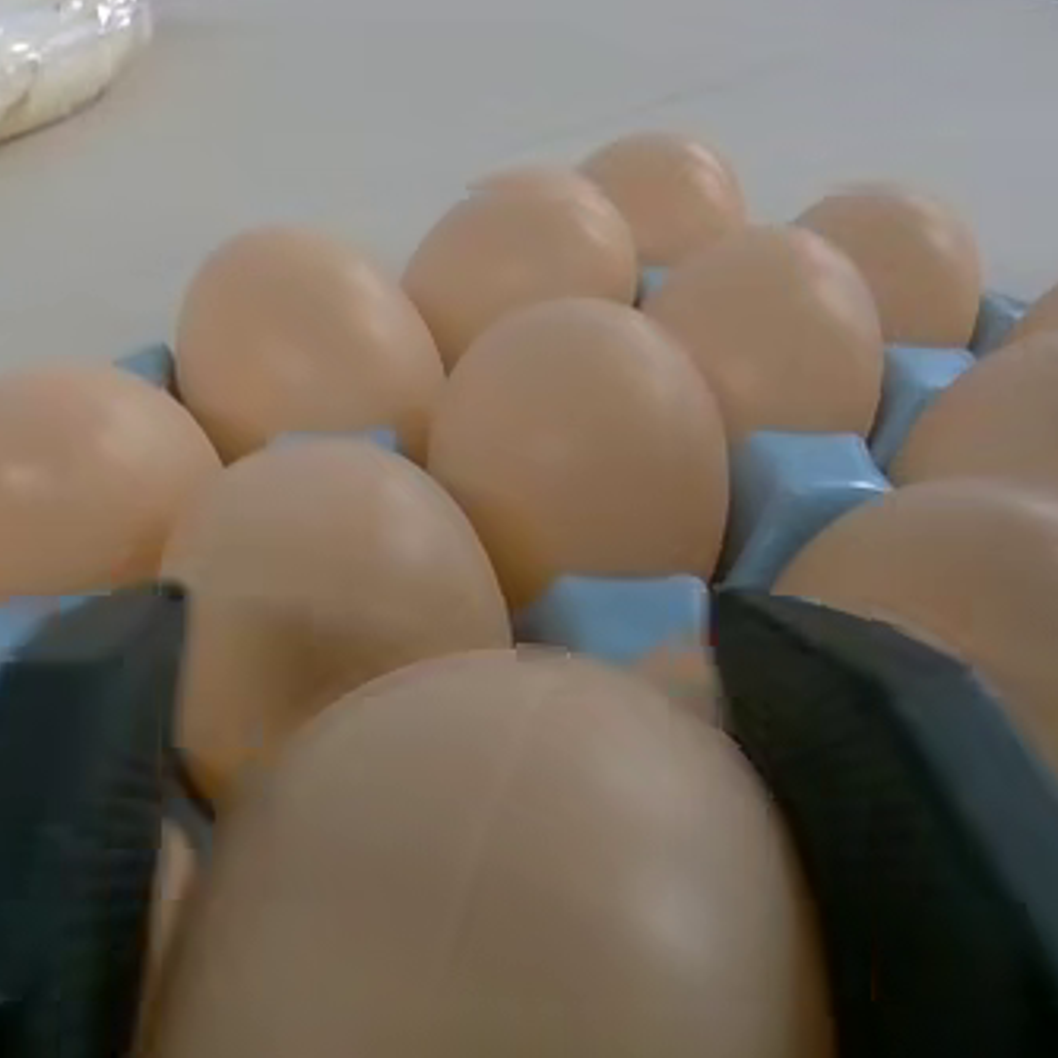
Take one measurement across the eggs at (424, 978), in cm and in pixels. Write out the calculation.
Physical size ≈ 3.9 cm
Edges: (172, 978), (822, 978)
Size in the image = 822 − 172 = 650 px
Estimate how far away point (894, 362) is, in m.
0.203
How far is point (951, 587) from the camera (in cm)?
13.4
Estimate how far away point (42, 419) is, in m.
0.150
